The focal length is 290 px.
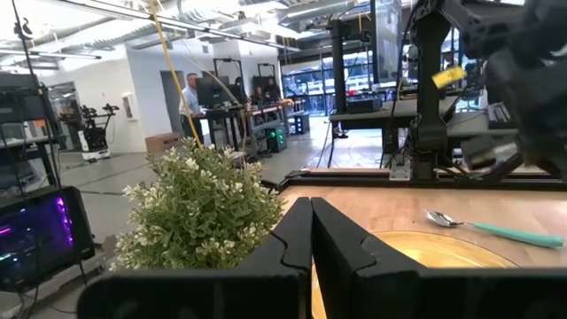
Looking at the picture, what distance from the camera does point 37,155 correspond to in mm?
2321

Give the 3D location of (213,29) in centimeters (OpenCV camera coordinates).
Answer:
(-127.7, -236.2, 508.2)

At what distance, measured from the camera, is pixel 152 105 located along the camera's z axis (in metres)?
5.616

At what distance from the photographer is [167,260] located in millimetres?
254

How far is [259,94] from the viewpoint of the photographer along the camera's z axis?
16.184 feet

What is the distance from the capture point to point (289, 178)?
842mm

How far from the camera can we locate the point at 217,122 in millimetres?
4635

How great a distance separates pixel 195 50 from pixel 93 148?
102.79 inches

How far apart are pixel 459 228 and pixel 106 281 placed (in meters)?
0.565

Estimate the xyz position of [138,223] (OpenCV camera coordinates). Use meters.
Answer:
(-0.139, 0.058, 0.269)

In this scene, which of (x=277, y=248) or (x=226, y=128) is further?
(x=226, y=128)

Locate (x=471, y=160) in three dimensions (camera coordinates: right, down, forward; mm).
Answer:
(224, -2, 343)

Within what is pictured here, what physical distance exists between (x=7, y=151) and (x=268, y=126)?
337.4 cm

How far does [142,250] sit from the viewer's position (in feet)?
0.854

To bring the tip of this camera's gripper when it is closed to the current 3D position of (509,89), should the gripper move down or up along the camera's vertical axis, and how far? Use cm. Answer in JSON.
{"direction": "up", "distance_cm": 10.2}

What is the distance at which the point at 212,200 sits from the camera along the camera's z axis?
27.6 centimetres

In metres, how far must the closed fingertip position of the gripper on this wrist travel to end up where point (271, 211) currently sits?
0.223

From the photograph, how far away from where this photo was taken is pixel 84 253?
2.046 metres

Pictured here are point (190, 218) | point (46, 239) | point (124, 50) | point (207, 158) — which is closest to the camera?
point (190, 218)

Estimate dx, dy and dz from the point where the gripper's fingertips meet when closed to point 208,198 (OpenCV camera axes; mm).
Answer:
(-83, 15, 163)

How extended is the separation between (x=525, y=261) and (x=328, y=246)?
0.454 meters

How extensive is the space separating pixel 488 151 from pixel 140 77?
20.206ft

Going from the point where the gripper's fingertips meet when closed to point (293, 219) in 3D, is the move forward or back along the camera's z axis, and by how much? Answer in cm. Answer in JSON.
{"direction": "back", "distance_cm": 2.6}

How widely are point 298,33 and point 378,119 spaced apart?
459.6 centimetres

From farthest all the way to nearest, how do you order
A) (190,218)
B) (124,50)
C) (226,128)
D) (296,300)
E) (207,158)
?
(124,50)
(226,128)
(207,158)
(190,218)
(296,300)

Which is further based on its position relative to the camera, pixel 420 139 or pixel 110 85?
pixel 110 85
